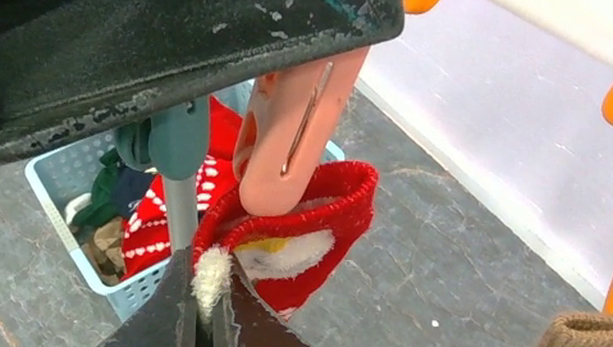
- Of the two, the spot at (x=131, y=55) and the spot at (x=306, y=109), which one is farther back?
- the spot at (x=306, y=109)
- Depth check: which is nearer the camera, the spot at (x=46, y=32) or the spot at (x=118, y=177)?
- the spot at (x=46, y=32)
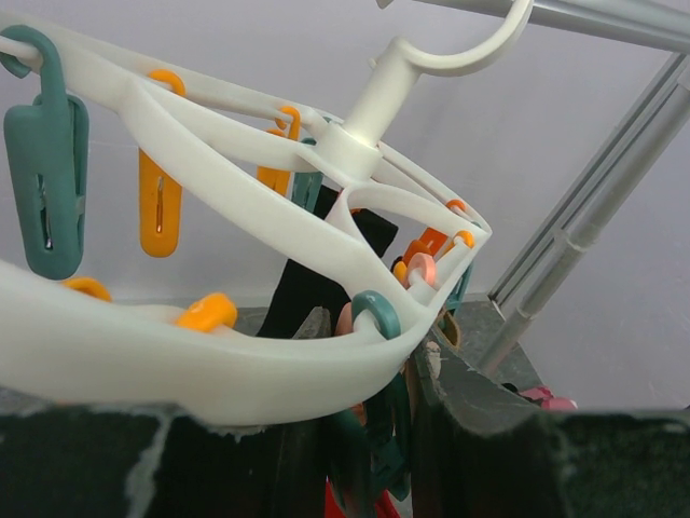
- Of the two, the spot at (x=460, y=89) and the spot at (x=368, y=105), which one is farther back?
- the spot at (x=460, y=89)
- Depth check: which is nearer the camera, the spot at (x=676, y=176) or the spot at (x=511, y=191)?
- the spot at (x=676, y=176)
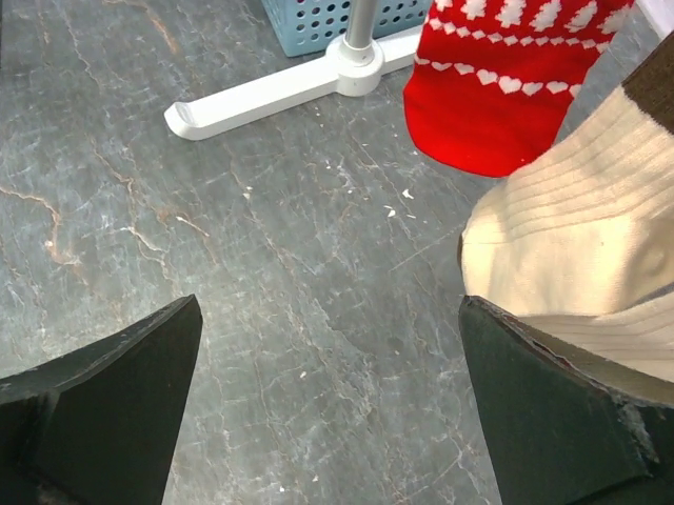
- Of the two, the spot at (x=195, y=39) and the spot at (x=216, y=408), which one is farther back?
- the spot at (x=195, y=39)
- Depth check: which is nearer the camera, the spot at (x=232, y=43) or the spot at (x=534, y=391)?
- the spot at (x=534, y=391)
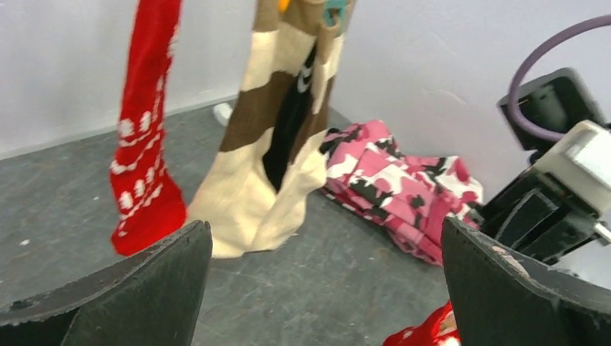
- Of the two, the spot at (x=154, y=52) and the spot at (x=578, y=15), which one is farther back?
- the spot at (x=578, y=15)
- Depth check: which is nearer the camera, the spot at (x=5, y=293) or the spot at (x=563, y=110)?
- the spot at (x=563, y=110)
